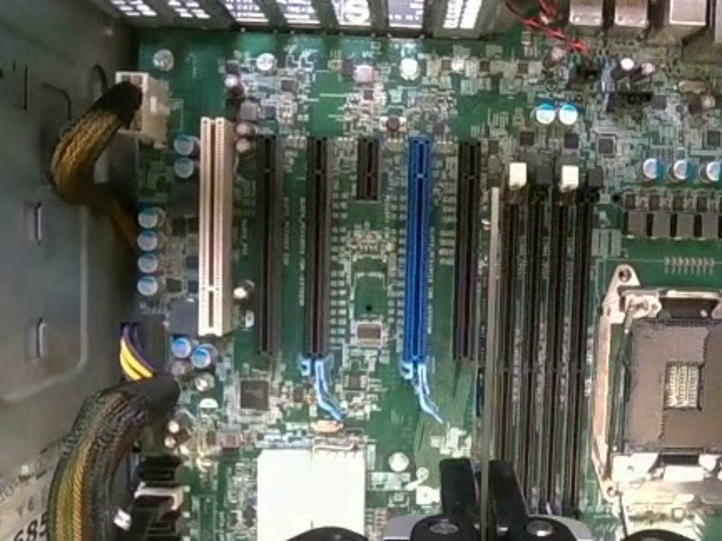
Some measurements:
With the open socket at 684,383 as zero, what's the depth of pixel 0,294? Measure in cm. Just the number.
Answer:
-6.3
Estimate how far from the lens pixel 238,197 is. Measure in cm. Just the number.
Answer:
27.9
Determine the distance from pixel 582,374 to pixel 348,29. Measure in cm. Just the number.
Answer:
17.2
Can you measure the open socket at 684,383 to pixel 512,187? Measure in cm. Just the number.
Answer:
11.4
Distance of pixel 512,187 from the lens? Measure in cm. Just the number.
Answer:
25.6
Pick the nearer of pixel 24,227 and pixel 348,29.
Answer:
pixel 24,227
